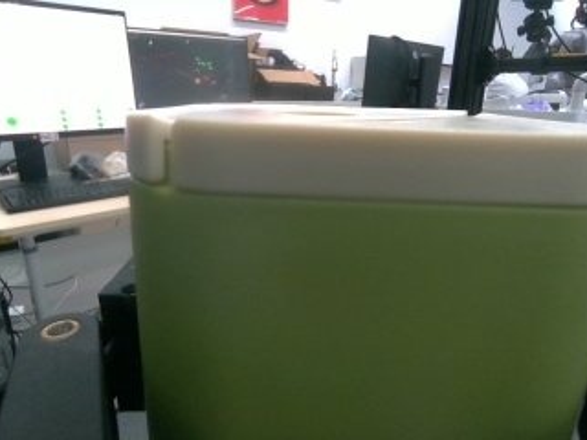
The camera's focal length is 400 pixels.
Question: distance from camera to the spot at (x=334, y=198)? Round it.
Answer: 5 cm

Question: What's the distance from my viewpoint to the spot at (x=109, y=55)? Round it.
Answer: 117 cm

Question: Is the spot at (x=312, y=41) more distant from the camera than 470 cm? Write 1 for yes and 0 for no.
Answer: 0

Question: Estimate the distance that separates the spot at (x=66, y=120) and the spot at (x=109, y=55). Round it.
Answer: 23 cm

